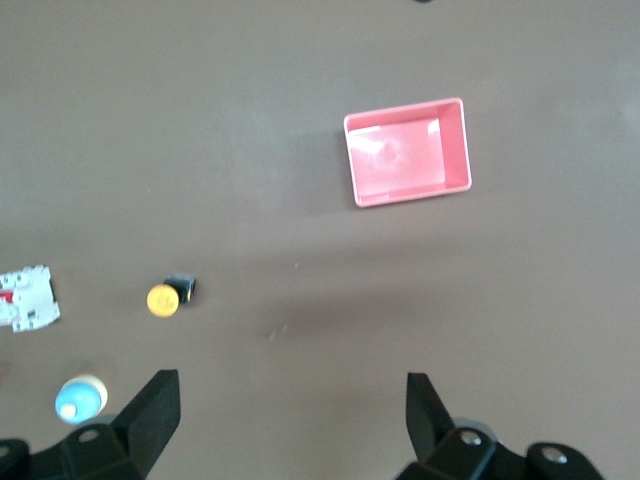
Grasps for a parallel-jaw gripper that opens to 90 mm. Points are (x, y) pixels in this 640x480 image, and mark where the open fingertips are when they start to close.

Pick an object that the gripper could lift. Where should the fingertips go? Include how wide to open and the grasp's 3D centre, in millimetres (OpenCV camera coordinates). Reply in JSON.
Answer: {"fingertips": [[63, 376], [104, 417]], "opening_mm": 83, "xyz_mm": [-344, 224, 552]}

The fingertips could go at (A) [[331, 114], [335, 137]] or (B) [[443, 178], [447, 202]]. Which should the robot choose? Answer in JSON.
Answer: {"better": "B", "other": "off_balance"}

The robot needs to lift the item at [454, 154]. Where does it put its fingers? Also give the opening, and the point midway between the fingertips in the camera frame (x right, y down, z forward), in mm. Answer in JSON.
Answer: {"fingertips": [[396, 103], [399, 126]], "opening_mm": 29, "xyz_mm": [96, -161, 490]}

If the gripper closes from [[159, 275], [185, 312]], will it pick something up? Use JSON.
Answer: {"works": true}

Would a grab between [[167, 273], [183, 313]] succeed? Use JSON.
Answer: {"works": true}

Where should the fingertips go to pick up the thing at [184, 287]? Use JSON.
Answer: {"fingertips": [[142, 304], [200, 285]]}

